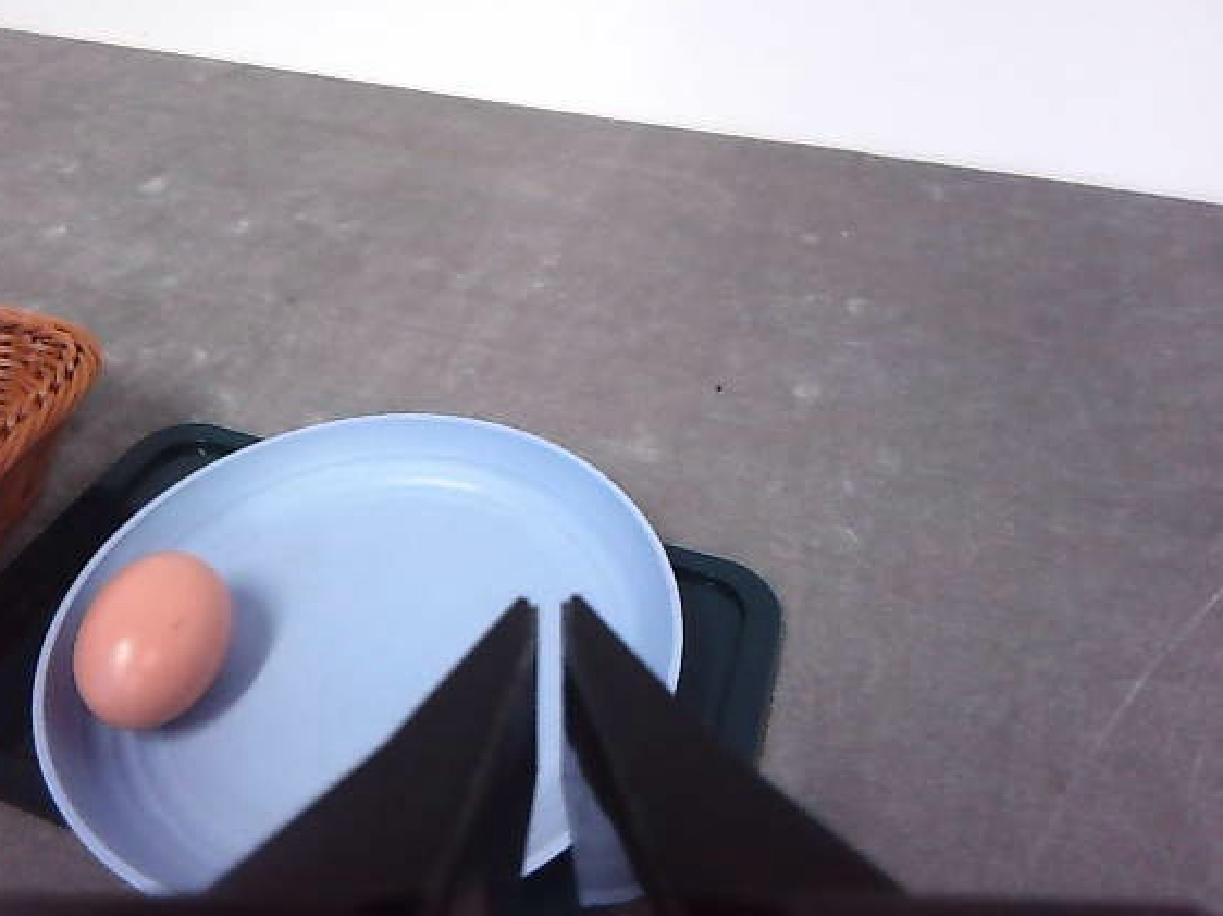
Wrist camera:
Question: Estimate how far the egg at pixel (x=153, y=638) lies from the plate at pixel (x=397, y=568) in the physical scene. Use a full sentence.
Answer: The vector from the plate to the egg has a length of 9.3 cm.

Question: Need depth of the egg from the camera. Use a full sentence.
Answer: From the viewpoint of this photo, the egg is 28.9 cm away.

Question: What's the depth of the plate in this frame? Use a full sentence.
Answer: The camera sees the plate at a depth of 35.9 cm.

